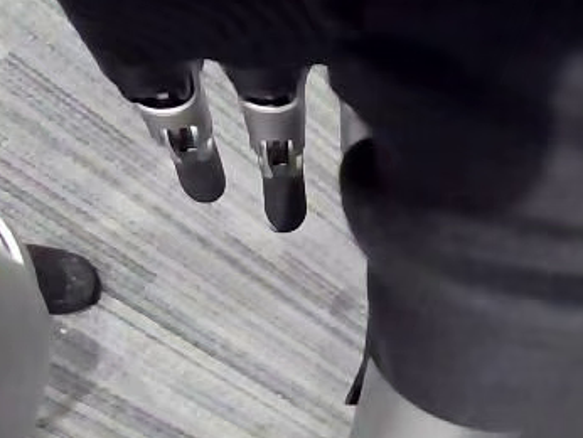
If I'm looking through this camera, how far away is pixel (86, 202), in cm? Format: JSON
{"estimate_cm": 57.3}
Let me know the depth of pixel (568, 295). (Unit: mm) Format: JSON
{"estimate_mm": 64}
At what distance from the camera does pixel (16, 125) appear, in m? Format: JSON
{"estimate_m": 0.563}
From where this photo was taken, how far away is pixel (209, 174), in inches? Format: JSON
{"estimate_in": 7.5}
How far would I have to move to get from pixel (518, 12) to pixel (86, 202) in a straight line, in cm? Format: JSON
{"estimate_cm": 57.4}
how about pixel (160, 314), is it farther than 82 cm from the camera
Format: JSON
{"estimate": false}
